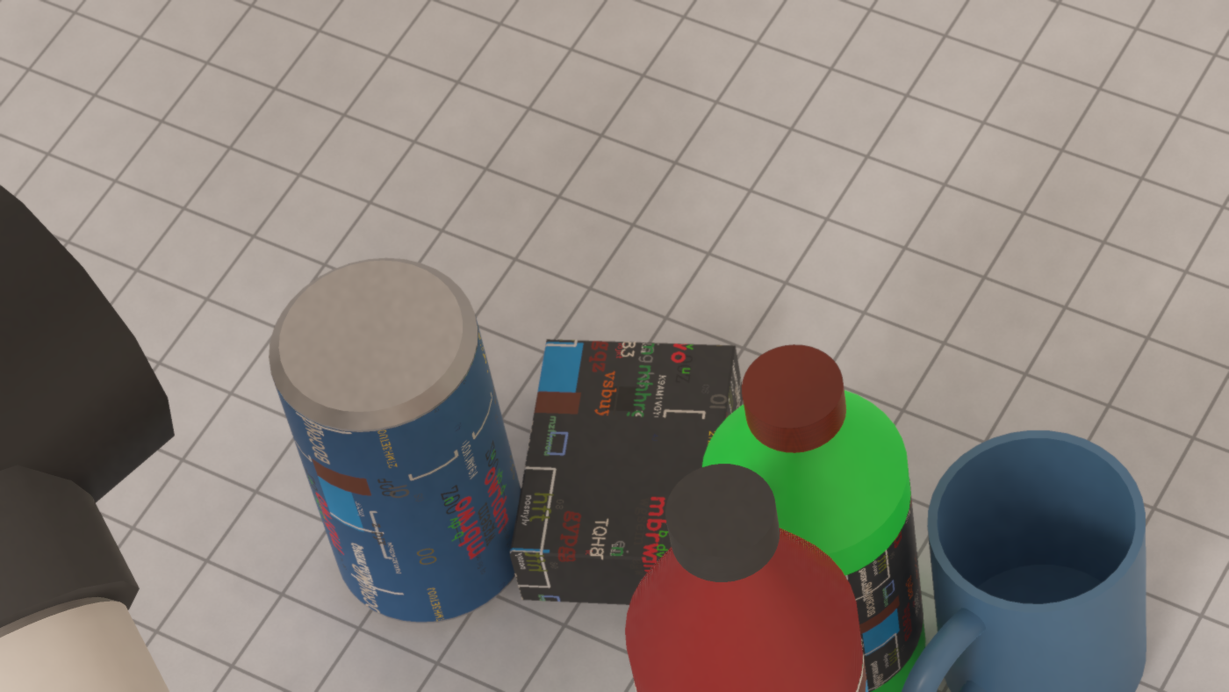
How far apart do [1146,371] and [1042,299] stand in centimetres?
4.7

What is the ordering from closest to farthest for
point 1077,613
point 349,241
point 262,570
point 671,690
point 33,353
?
point 33,353, point 671,690, point 1077,613, point 262,570, point 349,241

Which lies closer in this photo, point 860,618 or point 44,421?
point 44,421

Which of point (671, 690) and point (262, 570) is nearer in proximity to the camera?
point (671, 690)

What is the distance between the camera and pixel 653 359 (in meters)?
1.206

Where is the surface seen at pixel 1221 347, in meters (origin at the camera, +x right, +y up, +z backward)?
(0.207, 0.000, -1.217)

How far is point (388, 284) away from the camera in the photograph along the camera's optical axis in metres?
1.122

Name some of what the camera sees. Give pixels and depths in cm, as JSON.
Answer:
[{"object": "box", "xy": [613, 460], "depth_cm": 118.4}]

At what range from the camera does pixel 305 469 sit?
1.144m

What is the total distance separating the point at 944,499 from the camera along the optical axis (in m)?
1.107

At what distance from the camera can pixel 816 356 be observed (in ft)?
3.465

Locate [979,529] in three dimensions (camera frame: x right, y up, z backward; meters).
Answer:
(0.117, -0.059, -1.144)

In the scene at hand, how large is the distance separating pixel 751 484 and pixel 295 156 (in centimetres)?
39.4

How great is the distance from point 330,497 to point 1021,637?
224 millimetres

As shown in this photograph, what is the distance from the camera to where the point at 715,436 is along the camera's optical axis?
1095 millimetres

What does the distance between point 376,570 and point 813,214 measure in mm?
219

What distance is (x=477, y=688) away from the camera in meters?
1.174

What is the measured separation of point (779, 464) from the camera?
3.475ft
